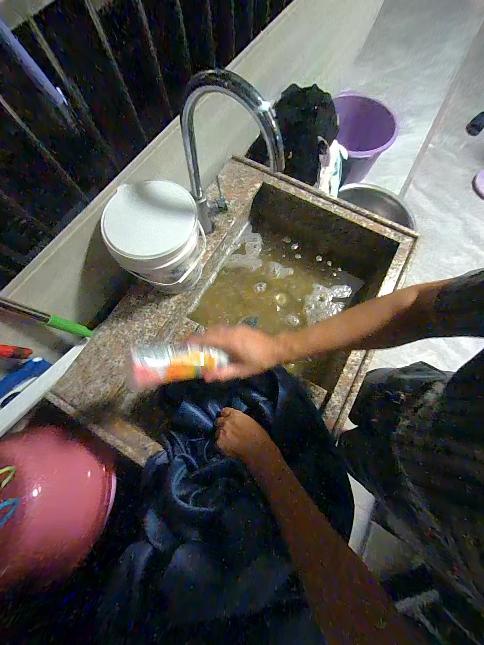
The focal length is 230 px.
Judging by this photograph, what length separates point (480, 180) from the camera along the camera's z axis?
1.707 metres

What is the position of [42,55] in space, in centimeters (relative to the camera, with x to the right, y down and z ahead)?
(-32.7, -43.7, 37.5)

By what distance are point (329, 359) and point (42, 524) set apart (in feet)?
2.285

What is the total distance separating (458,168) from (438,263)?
0.900 metres

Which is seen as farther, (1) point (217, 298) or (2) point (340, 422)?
(1) point (217, 298)

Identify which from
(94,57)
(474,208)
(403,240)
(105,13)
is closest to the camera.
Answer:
(105,13)

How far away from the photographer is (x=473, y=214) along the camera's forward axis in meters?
1.642

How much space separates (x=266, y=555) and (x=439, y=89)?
254.8cm

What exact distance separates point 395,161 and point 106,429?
1.651 m

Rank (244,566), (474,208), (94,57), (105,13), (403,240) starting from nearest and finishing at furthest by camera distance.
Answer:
(244,566), (105,13), (94,57), (403,240), (474,208)

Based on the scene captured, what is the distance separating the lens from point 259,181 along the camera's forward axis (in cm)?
68.3

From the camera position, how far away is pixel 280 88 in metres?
0.817

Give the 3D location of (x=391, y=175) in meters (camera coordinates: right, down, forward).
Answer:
(0.787, -0.778, 1.210)

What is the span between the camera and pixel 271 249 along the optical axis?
75.4 cm

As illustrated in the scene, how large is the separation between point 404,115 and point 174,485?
78.96 inches

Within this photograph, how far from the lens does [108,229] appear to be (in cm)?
41.1

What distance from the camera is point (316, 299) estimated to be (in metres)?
0.714

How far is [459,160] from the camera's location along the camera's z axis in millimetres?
1828

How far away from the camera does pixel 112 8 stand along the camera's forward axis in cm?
42.2

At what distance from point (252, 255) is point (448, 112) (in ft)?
7.057

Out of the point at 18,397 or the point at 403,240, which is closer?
the point at 18,397

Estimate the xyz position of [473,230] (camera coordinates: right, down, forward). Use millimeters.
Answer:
(1625, -644, 1608)

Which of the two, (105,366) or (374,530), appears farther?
(105,366)
